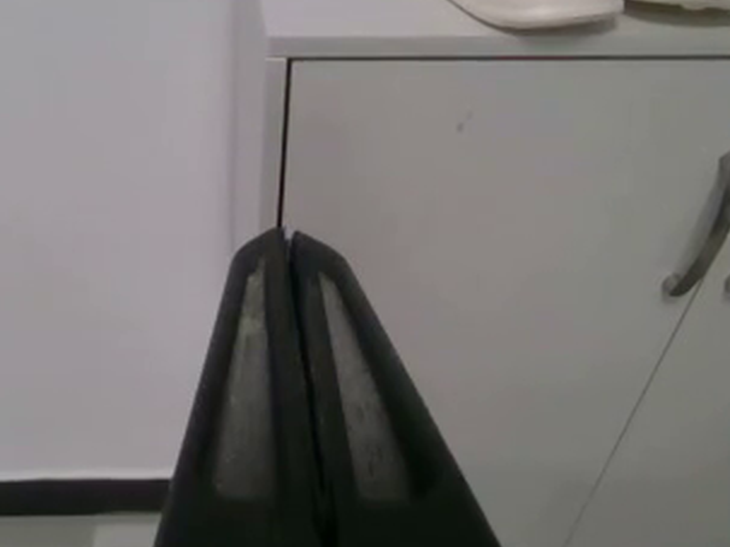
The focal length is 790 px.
Of the two, the door handles at (711, 232) and the point at (71, 287), which is closest to the camera? -> the door handles at (711, 232)
camera to the point at (97, 454) distance pls
Report lengths in cm. A rough figure will do. -> 74 centimeters
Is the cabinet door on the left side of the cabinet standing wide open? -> No, that cabinet door is shut.
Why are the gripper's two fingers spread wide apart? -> They aren't spread apart; the tips of the two fingers are closed together.
how far is it the point at (71, 287) to the door handles at (711, 232)
Report lengths in cm. A rough figure will do. -> 46 centimeters
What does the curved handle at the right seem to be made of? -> Grey metal
